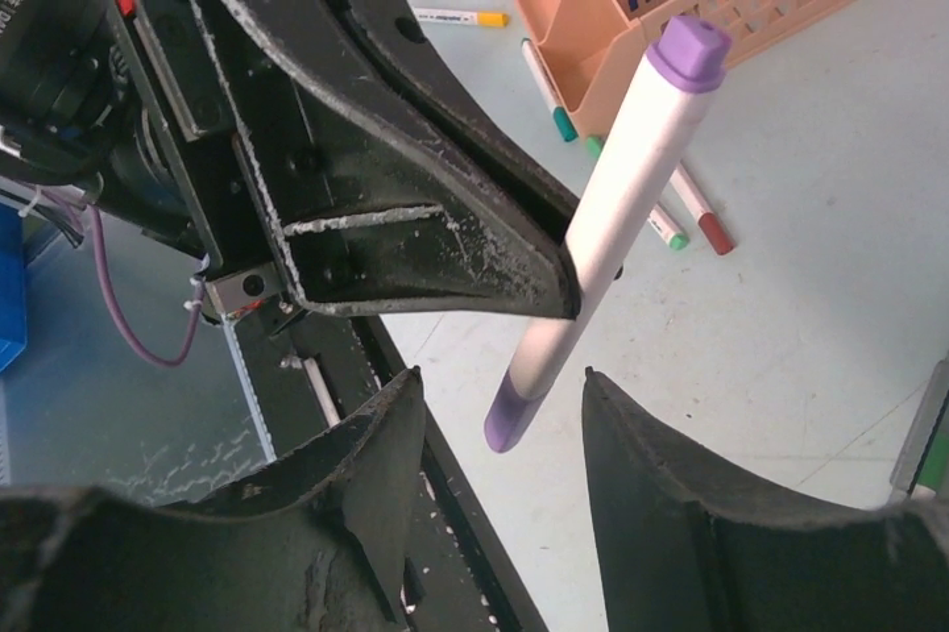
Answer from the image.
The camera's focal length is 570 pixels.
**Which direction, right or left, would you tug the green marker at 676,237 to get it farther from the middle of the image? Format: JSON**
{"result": "right"}

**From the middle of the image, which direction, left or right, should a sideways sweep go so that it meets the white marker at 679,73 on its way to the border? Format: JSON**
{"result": "right"}

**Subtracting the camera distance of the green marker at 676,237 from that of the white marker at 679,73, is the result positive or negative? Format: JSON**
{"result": "negative"}

